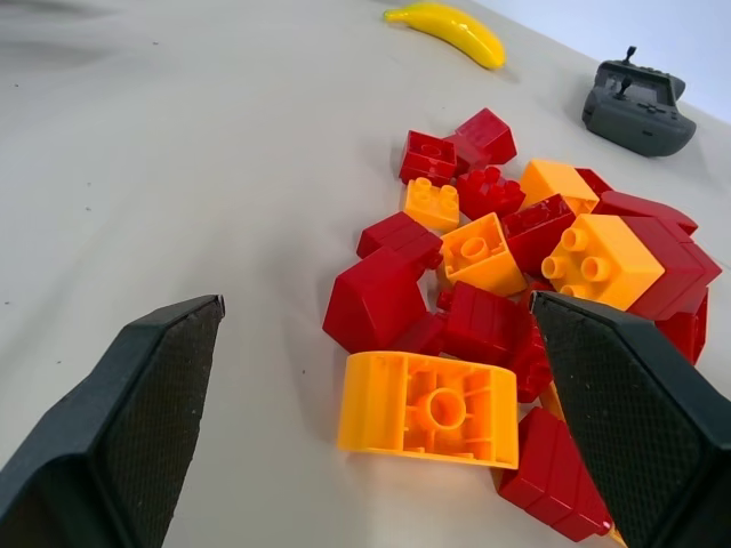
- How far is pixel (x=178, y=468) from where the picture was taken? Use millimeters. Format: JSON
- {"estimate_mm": 77}
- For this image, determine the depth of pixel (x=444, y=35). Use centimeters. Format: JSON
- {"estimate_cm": 48.1}
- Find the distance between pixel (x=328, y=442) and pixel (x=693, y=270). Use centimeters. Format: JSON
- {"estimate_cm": 15.8}
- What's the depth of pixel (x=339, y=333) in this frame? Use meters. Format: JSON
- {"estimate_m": 0.184}
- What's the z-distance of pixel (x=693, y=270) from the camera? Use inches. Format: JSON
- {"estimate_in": 7.0}
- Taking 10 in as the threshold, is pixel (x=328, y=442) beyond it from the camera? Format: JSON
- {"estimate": false}
